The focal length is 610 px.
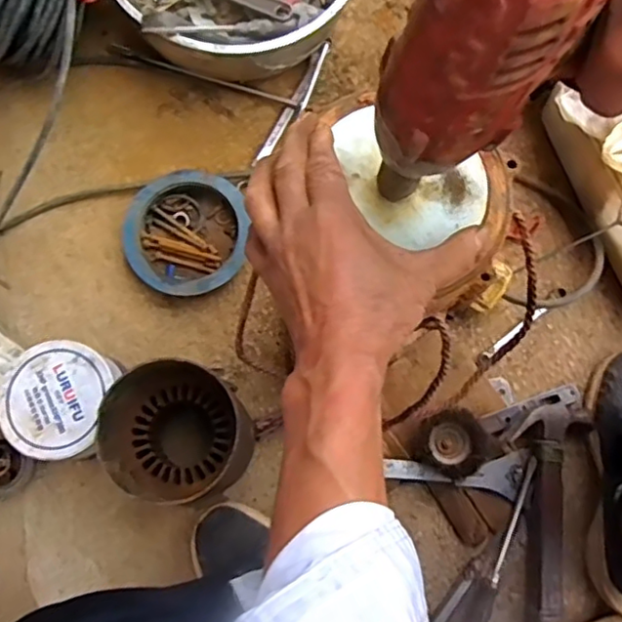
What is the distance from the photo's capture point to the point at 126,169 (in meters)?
0.762

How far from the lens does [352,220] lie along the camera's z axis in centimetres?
34.6

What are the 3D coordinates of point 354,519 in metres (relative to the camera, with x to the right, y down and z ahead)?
(0.020, 0.095, 0.279)

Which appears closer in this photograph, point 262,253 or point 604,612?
point 262,253

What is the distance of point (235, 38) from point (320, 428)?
0.552 m

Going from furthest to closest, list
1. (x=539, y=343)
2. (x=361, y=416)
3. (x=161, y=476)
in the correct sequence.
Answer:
(x=539, y=343) → (x=161, y=476) → (x=361, y=416)

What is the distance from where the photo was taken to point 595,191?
72.2 centimetres

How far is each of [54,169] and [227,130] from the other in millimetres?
219

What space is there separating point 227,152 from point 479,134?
1.816 ft

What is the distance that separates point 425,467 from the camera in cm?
67.1

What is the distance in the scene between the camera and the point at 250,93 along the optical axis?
0.786 m

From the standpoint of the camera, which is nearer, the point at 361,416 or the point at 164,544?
the point at 361,416

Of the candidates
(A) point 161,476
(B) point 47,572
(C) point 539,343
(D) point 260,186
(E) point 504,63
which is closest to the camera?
(E) point 504,63

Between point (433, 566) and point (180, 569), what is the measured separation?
275 mm

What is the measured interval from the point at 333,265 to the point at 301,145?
87 millimetres

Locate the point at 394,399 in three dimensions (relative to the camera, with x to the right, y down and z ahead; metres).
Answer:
(0.095, 0.101, 0.696)

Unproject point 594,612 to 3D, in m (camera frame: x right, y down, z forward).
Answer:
(0.302, 0.322, 0.657)

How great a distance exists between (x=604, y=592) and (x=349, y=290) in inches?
20.33

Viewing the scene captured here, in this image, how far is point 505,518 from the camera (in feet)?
2.205

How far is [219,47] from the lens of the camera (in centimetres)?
68.0

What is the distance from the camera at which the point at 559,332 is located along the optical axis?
730 mm

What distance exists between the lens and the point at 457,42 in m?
0.212

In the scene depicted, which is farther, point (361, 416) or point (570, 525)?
point (570, 525)
